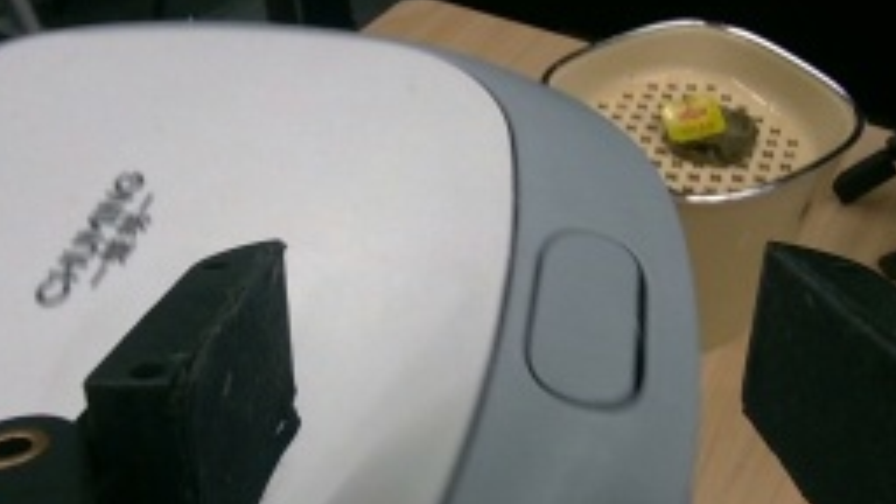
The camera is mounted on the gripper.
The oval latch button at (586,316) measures 2.0 centimeters across.
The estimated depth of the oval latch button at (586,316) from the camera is 13.7 centimeters.
